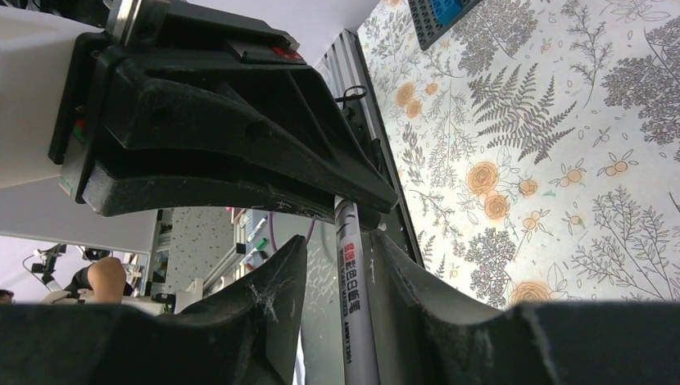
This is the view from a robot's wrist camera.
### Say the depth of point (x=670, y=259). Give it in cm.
That's 27 centimeters.

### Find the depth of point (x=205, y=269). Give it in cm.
The depth is 223 centimeters.

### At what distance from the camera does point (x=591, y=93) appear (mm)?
It's about 341 millimeters away.

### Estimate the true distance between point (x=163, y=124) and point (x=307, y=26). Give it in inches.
Straight line: 30 inches.

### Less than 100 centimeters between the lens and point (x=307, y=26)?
yes

